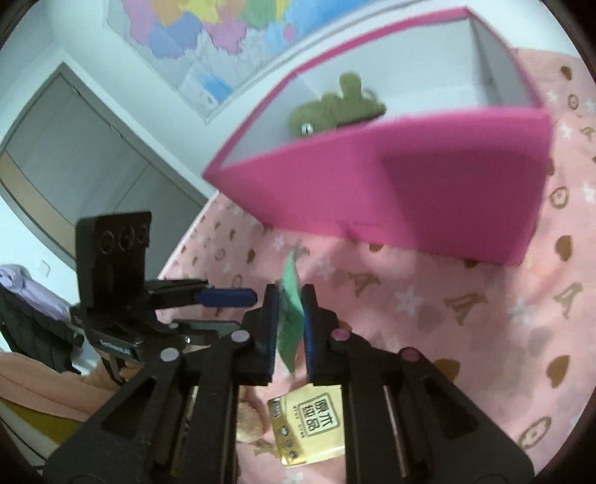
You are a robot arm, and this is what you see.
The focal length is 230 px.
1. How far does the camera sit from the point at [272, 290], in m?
0.112 m
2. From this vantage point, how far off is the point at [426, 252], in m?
0.141 m
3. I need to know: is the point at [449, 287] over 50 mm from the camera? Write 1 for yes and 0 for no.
1
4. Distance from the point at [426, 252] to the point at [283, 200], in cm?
11.8 cm
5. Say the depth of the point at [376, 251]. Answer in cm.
17.2 cm
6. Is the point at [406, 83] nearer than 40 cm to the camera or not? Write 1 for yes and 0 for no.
1
